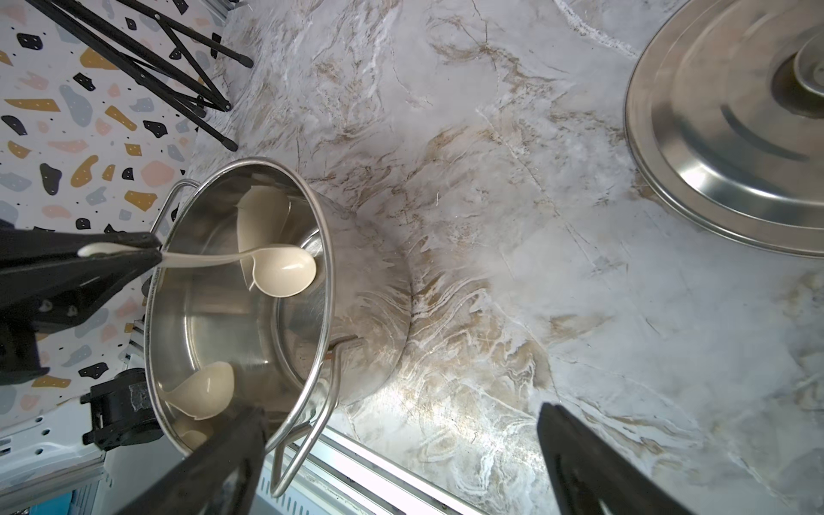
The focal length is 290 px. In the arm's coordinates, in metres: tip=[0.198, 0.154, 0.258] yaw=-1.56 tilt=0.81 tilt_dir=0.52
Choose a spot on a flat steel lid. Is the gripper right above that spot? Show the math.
Flat steel lid: pixel (731, 133)
Going straight down, the gripper lands at: (511, 355)
Error right in the picture ≈ 0.196 m
Error up in the picture ≈ 0.181 m
Picture right, in the arm's axes = (cos(yaw), sin(yaw)) = (cos(-1.56), sin(-1.56)) = (0.011, -1.000)
Picture up, in the arm's axes = (-sin(yaw), cos(yaw)) = (1.000, 0.011)
Move = error right × picture right + error up × picture up = 0.196 × (0.011, -1.000) + 0.181 × (1.000, 0.011) = (0.183, -0.194) m
Target = tip + move = (0.198, 0.154) + (0.183, -0.194) = (0.381, -0.040) m
Length of the move = √(0.183² + (-0.194)²) = 0.267 m
Lined up (within 0.02 m)? 0.267 ≥ 0.02, so no
